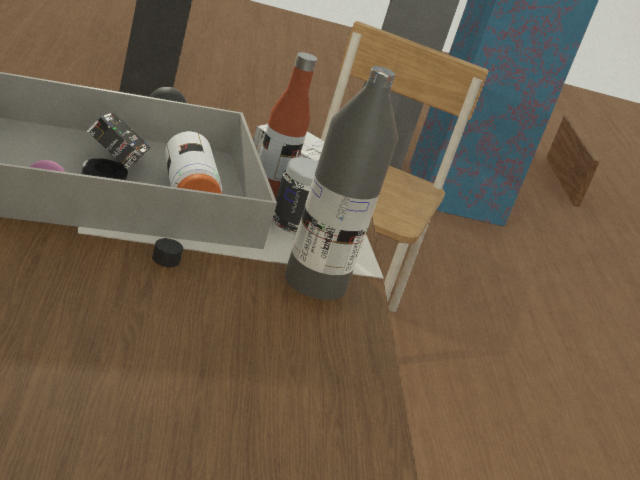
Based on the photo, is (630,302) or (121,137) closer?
(121,137)

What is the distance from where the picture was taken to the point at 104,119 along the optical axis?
1421 millimetres

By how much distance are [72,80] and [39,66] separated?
6.44 inches

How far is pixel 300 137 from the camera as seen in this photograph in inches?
58.12

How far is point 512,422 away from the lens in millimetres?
2871

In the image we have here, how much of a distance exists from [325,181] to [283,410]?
30.7 cm

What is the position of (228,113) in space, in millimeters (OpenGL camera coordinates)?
(-147, 204, -1594)

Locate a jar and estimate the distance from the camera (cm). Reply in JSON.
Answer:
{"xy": [192, 163], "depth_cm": 140.1}

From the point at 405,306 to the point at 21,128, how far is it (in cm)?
196.2

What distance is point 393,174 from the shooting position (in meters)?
3.016

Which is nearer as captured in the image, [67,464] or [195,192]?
[67,464]

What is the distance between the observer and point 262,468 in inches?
39.56

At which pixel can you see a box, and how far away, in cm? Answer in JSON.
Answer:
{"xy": [118, 139], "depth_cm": 142.0}

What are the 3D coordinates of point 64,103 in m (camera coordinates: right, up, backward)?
(-0.393, 0.210, -1.524)

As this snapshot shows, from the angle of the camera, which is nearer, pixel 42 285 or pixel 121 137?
pixel 42 285

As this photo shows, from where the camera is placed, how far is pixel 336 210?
1254 mm

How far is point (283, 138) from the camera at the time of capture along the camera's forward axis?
146.8cm

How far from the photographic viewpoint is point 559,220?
4277 mm

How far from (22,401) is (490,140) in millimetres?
3078
